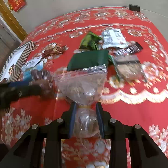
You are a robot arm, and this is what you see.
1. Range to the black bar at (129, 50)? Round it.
Roughly 16 cm.
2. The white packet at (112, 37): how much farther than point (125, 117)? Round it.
Roughly 6 cm.
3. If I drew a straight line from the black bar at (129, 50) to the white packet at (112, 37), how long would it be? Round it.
Roughly 5 cm.
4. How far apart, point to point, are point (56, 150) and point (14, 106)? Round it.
Roughly 26 cm.
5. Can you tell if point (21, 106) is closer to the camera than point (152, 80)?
No.
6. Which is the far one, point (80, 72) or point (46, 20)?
Point (46, 20).
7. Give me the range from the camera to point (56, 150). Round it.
Roughly 4 cm.
